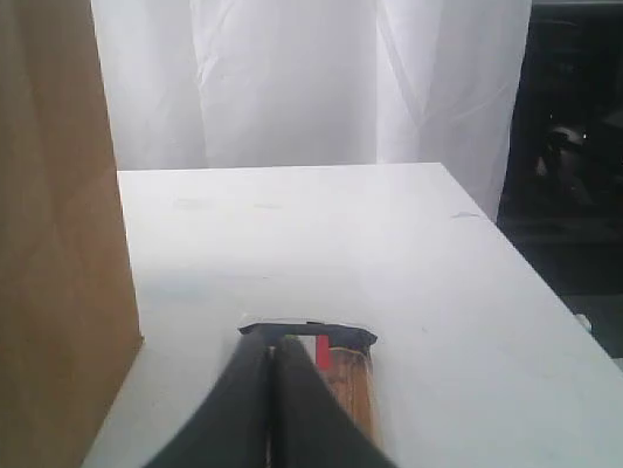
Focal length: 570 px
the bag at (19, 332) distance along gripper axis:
12.1 cm.
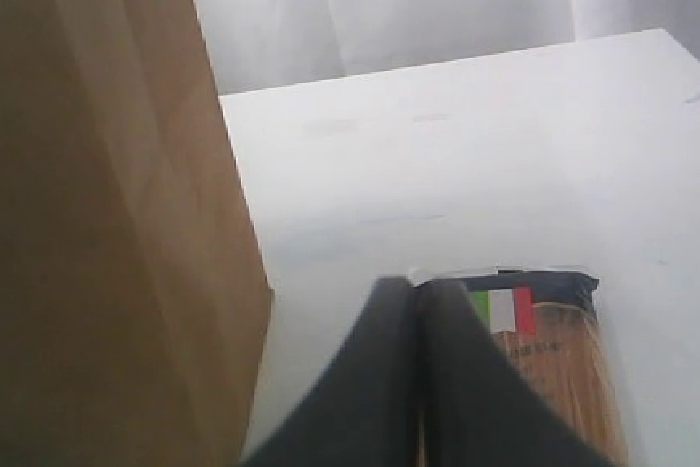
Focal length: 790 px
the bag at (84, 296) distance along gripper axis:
12.8 cm.
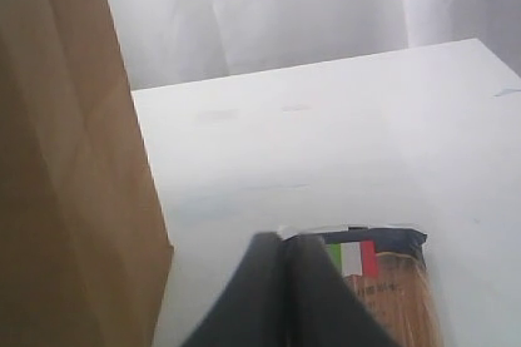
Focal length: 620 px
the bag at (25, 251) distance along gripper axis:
12.8 cm.
